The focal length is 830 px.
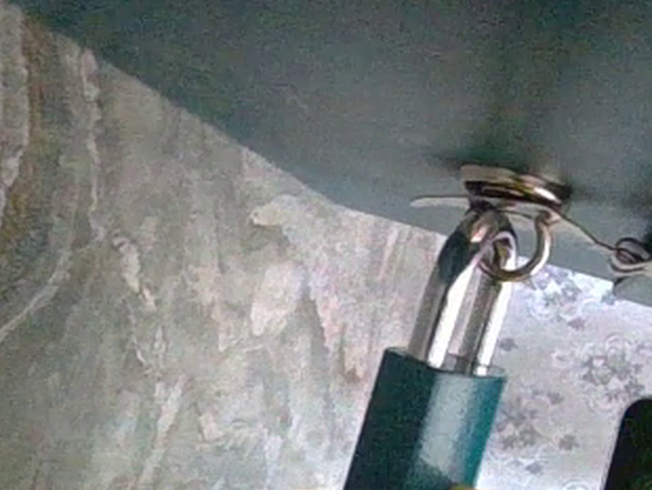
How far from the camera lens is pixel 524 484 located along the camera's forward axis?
1.999 ft

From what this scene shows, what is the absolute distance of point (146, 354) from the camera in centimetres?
12.0

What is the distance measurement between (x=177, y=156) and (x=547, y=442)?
1.822ft

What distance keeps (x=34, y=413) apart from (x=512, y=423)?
0.564 metres

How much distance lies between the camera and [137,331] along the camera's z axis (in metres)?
0.115

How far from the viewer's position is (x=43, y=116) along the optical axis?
8.3 centimetres

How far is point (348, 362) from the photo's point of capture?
23.8cm

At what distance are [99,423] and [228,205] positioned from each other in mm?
39

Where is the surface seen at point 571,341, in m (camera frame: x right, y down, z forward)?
(0.186, 0.073, 0.621)

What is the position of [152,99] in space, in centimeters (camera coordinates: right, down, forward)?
(-2.1, -1.8, 10.1)

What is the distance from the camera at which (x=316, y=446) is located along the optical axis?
0.766 feet

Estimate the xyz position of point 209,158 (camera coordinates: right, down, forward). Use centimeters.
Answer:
(-1.7, -1.2, 12.0)

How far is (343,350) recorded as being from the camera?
0.231 metres

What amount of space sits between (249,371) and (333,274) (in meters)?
0.042

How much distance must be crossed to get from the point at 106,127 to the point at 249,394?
85mm

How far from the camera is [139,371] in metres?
0.119

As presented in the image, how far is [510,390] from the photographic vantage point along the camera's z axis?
0.627m
